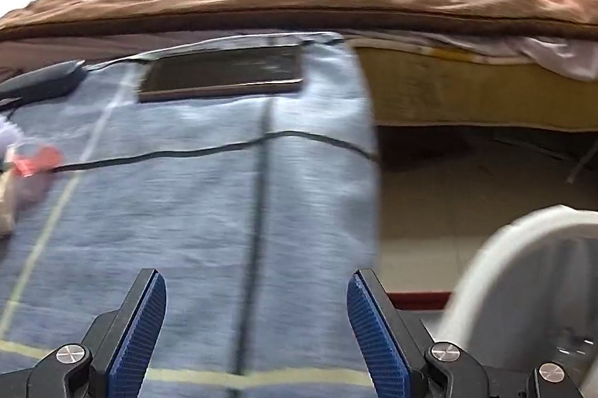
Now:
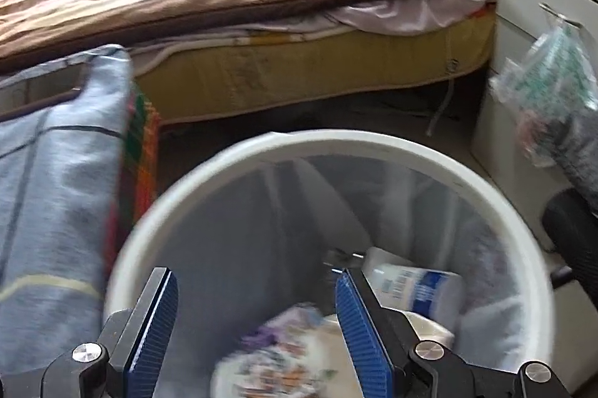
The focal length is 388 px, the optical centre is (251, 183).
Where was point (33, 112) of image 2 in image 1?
[237, 97]
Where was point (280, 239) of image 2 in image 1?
[529, 315]
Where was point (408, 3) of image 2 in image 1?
[584, 46]
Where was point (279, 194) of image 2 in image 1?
[550, 271]
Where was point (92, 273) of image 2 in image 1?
hidden
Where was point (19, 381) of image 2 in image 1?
on the gripper
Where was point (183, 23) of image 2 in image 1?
[366, 17]
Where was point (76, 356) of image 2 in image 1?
on the gripper
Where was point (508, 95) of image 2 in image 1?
out of view
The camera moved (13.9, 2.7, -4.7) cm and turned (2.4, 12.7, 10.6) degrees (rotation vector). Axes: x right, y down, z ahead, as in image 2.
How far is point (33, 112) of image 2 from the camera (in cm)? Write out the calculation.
Same point in image 1: (237, 97)
Lens distortion: too large to triangulate
Estimated depth ≈ 36.6 cm
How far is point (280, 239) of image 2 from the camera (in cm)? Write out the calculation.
Same point in image 1: (529, 315)
Lens distortion: too large to triangulate
Estimated depth ≈ 29.4 cm
